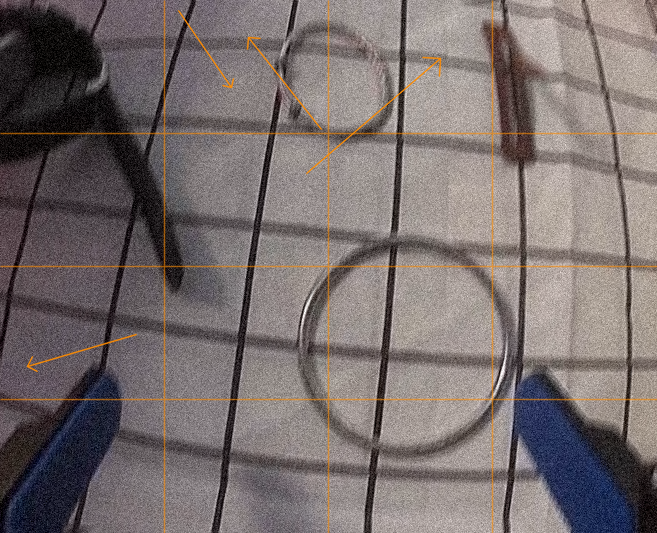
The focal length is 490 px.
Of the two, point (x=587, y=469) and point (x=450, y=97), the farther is point (x=450, y=97).
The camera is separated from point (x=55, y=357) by 157 millimeters.
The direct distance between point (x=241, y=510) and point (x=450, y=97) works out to 169 millimeters.
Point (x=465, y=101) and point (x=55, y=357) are 183 millimeters apart.
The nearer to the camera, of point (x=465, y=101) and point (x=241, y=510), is point (x=241, y=510).
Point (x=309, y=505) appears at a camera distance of 146 millimeters.
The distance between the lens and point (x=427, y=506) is 146 millimeters.
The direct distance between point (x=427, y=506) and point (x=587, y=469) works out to 83 millimeters.
